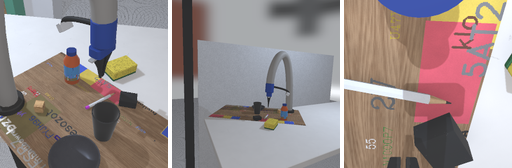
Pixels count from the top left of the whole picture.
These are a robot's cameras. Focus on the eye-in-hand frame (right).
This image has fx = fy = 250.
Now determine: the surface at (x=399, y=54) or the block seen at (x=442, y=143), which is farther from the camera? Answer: The block seen at (x=442, y=143) is deeper.
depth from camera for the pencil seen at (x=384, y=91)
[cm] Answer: 21 centimeters from the camera.
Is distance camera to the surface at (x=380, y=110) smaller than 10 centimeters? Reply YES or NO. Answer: NO.
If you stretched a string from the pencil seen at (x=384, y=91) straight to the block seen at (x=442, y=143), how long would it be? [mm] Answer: 75 millimeters
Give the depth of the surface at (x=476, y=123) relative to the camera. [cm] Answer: 26 centimeters from the camera.
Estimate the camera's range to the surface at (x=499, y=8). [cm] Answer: The camera is 19 centimeters from the surface at (x=499, y=8).
